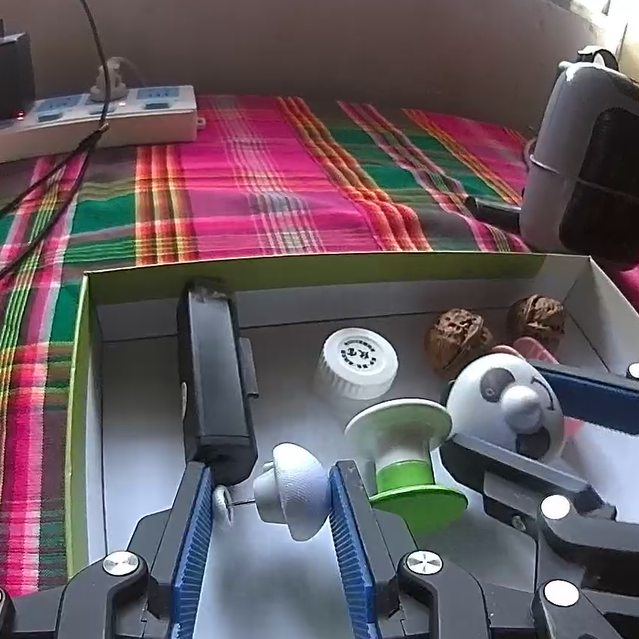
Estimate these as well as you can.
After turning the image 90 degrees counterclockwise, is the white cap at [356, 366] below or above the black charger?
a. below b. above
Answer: b
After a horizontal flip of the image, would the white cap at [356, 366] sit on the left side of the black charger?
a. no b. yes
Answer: b
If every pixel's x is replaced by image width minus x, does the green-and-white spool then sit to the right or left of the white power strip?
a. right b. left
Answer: b
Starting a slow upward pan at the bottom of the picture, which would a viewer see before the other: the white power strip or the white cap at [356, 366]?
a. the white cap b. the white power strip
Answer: a
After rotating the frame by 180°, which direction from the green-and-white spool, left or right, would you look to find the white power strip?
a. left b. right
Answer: b
